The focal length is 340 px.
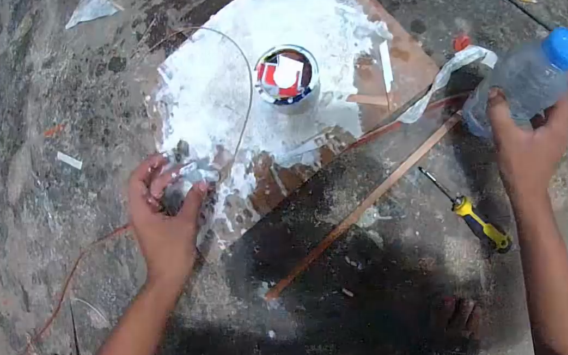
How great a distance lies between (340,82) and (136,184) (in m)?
0.279

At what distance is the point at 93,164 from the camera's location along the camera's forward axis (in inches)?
19.50

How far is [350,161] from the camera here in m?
0.433

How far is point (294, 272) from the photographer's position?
0.452 meters

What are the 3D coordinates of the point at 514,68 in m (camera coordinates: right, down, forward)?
(0.194, -0.105, 0.231)

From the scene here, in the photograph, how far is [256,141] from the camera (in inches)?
17.40

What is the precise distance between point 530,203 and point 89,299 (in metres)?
0.681

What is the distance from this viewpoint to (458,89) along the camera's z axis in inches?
15.99

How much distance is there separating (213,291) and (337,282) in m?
0.184

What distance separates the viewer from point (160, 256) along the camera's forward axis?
32.5 centimetres

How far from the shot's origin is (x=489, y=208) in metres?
0.410

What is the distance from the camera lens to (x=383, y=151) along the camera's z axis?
0.427 meters

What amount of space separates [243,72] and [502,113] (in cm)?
32.6

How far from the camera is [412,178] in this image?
42.5 centimetres

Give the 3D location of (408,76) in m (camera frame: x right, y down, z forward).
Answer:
(0.158, -0.139, 0.409)

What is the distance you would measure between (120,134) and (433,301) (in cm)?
53.6

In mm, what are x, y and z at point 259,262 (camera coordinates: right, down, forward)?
(-36, 118, 459)

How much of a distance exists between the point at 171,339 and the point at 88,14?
0.592 meters
